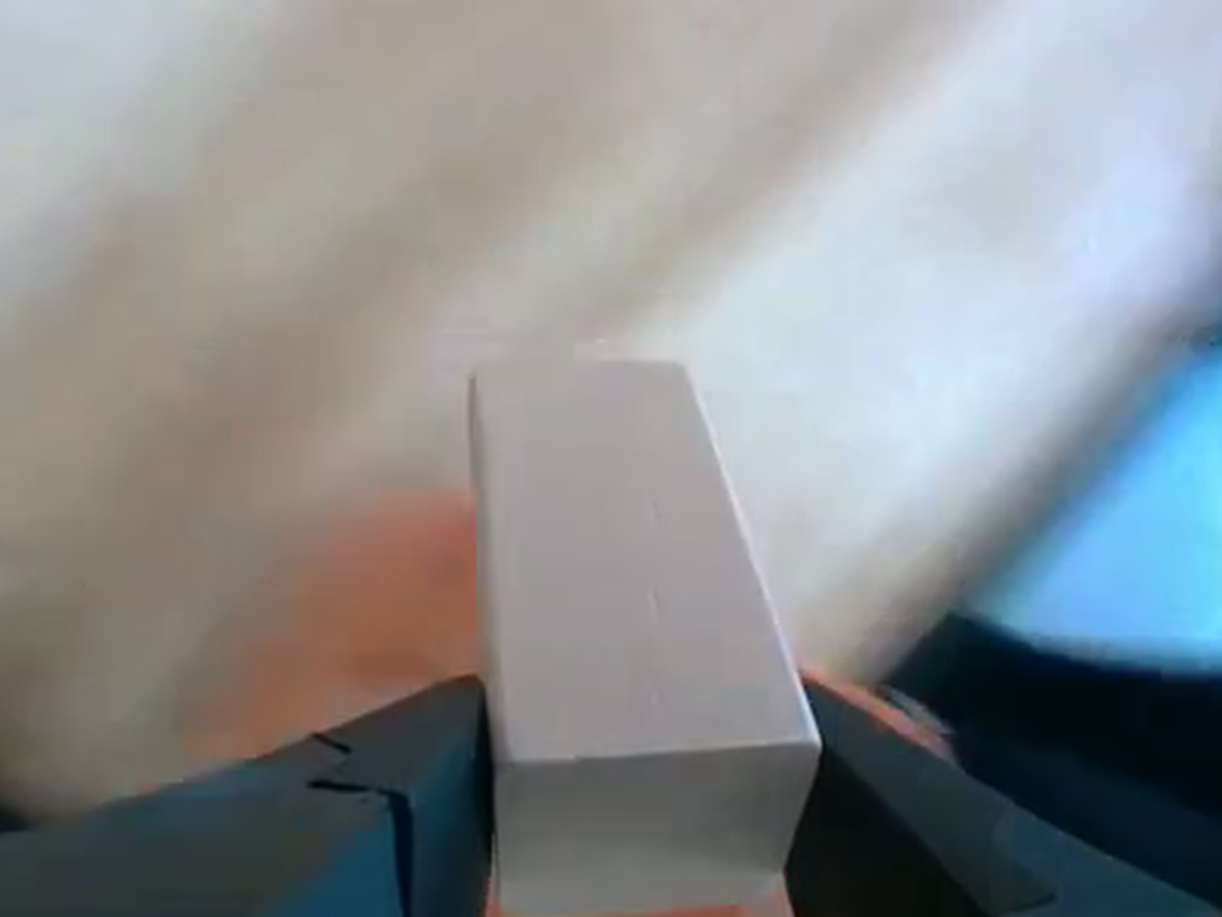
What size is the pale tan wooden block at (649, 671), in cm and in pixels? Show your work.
Physical span ≈ 6.5 cm
Edges: (631, 365), (663, 908)
Span in pixels = √((663 - 631)² + (908 - 365)²) = 544 px
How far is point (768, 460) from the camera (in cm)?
26.6
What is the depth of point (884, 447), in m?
0.28
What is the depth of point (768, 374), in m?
0.26
